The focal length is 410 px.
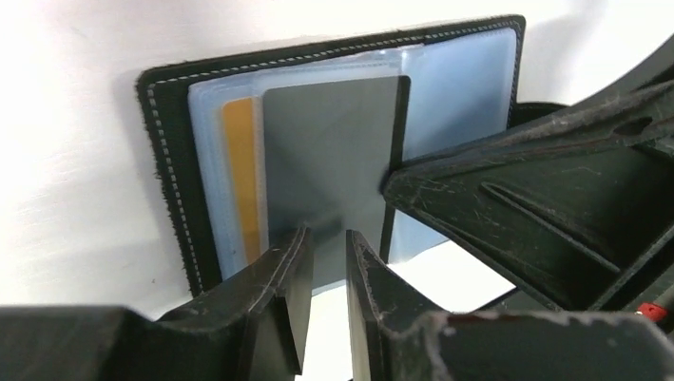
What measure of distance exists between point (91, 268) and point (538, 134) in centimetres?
15.1

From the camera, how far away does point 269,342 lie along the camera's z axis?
0.08 metres

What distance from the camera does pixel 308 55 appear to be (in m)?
0.13

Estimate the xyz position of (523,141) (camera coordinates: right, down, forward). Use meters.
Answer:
(0.063, -0.017, 0.139)

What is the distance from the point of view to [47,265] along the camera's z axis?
120 mm

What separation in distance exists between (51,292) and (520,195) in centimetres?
15.1

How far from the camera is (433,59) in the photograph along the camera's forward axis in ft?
0.51

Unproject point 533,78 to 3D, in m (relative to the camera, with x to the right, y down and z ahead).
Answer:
(0.096, -0.055, 0.199)

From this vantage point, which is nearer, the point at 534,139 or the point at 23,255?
the point at 23,255

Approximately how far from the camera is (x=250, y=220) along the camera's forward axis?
143 mm

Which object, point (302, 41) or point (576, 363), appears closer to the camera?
point (576, 363)

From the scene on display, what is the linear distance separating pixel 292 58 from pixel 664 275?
5.03 inches

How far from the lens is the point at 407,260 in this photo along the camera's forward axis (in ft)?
0.67

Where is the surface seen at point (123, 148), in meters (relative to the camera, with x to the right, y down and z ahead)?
(-0.061, -0.012, 0.118)

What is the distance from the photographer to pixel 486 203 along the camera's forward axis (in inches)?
5.62

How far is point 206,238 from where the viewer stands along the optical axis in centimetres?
13.9

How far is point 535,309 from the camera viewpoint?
292mm

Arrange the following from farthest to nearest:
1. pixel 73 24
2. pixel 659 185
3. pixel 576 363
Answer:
pixel 659 185, pixel 73 24, pixel 576 363

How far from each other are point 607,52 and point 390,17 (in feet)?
0.50

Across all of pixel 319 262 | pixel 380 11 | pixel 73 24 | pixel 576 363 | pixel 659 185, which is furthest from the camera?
pixel 319 262

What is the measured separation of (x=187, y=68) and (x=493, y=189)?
0.10m

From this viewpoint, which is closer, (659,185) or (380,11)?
(659,185)

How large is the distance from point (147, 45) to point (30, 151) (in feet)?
0.13
